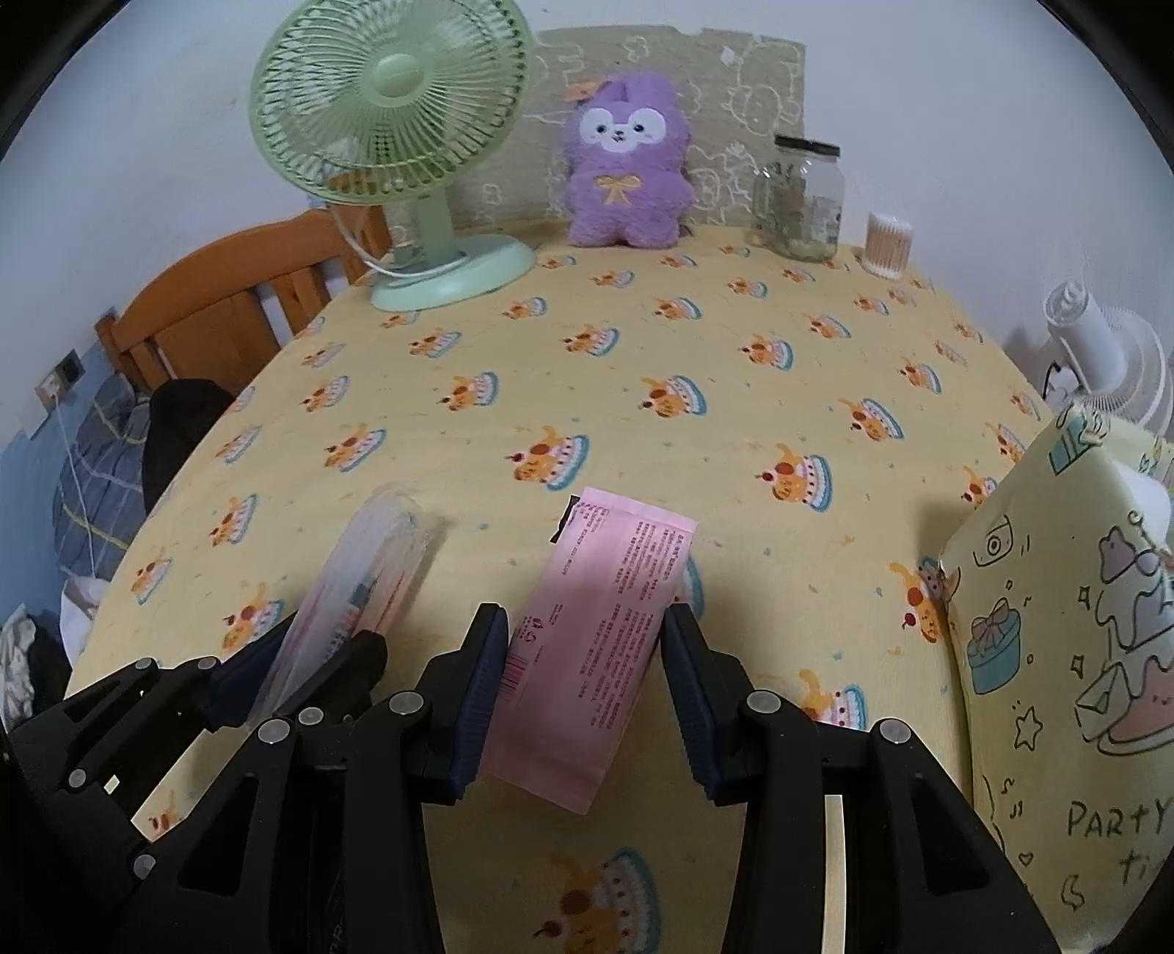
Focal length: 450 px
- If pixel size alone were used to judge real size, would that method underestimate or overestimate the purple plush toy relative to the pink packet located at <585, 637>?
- Underestimate.
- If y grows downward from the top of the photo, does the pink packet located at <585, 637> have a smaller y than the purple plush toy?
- No.
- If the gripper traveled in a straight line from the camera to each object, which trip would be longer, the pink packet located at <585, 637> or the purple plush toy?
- The purple plush toy.
